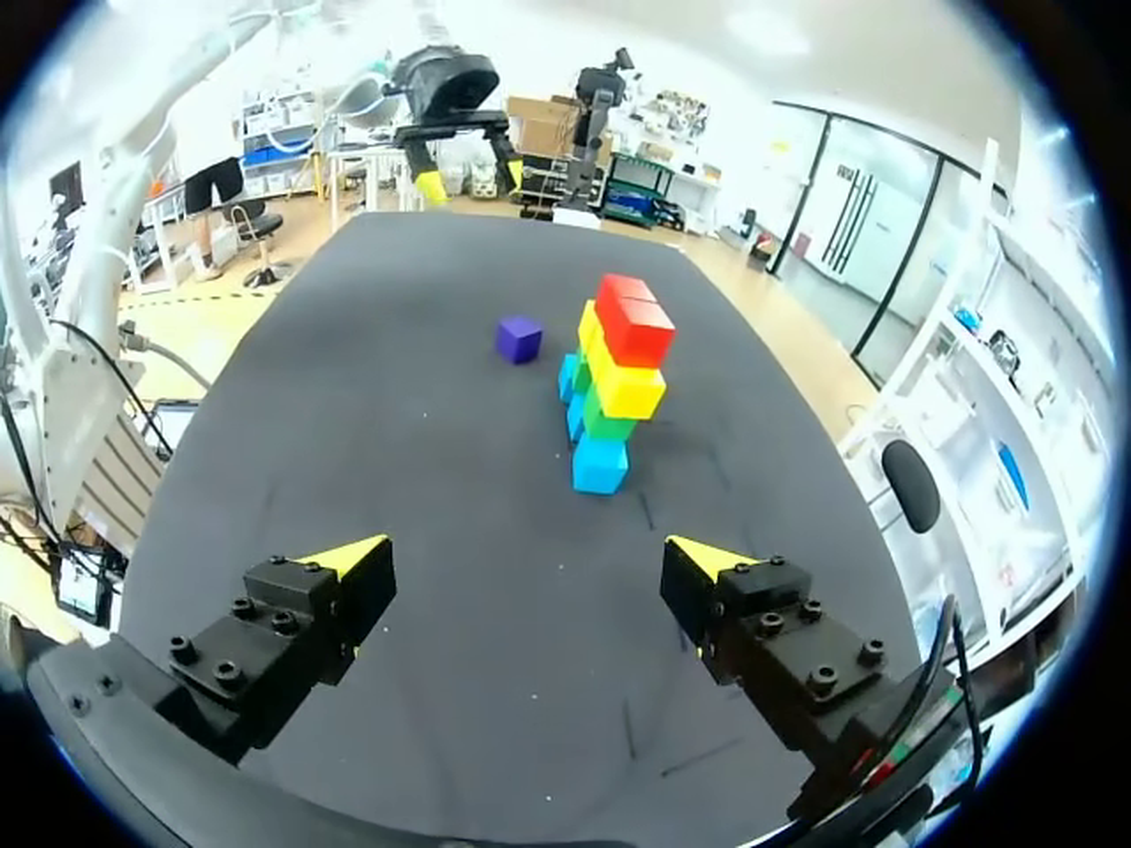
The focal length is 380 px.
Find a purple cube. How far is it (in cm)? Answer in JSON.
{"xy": [520, 334], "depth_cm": 32.5}
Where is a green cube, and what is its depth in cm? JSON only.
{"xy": [603, 428], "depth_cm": 23.5}
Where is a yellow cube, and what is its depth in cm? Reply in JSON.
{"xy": [630, 393], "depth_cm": 21.0}
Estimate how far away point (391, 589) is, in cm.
9.5
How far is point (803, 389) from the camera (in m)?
1.900
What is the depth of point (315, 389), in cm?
27.4
